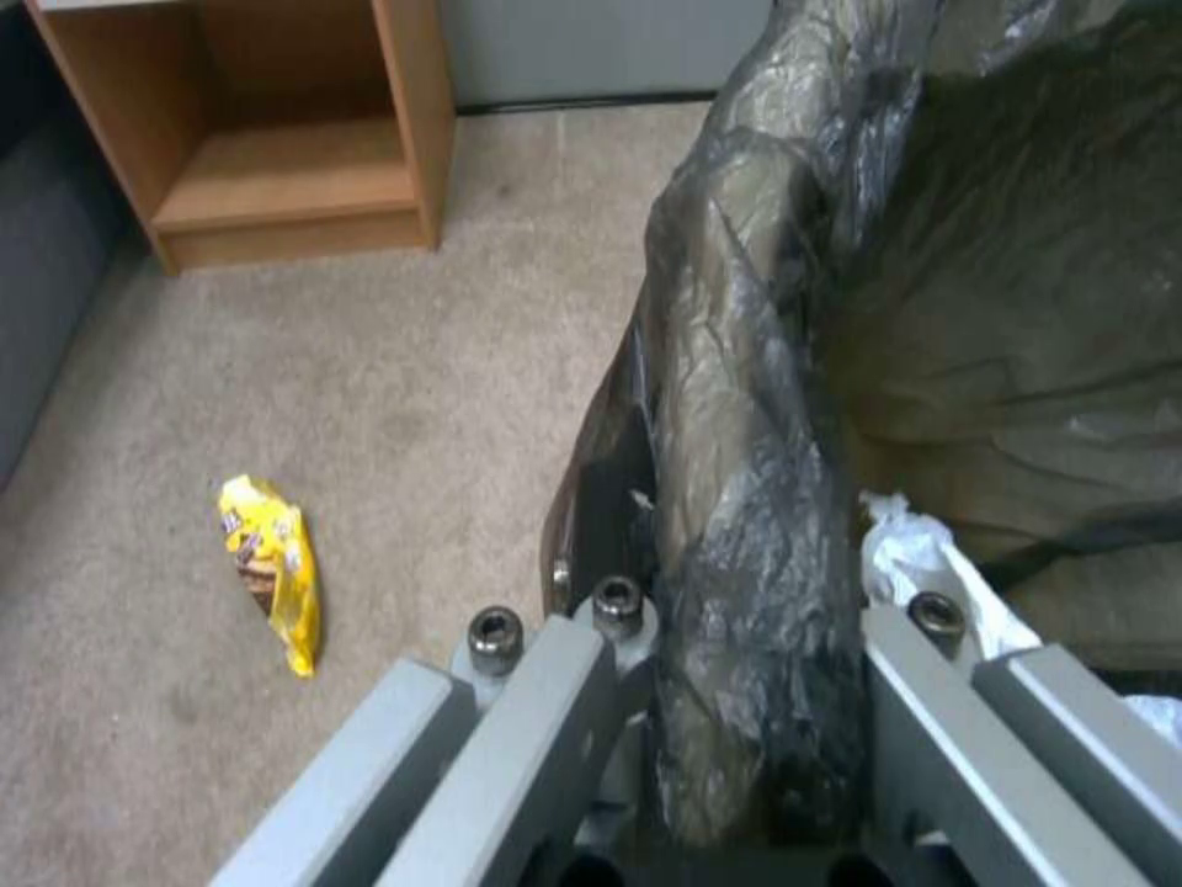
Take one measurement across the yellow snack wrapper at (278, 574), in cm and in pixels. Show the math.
True size ≈ 7.2 cm
Endpoints: (245, 585), (314, 563)
Size in the image = sqrt((314 - 245)^2 + (585 - 563)^2) = 72 px
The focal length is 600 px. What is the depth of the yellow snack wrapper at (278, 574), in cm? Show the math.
Distance = focal length * true size / size in the image = 600 * 7.2 / 72 = 60.0 cm
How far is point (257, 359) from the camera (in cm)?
78.0
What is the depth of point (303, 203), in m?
0.843
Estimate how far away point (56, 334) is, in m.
0.779
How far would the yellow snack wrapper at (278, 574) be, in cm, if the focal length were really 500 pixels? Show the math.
Distance = focal length * true size / size in the image = 500 * 7.2 / 72 = 50.0 cm
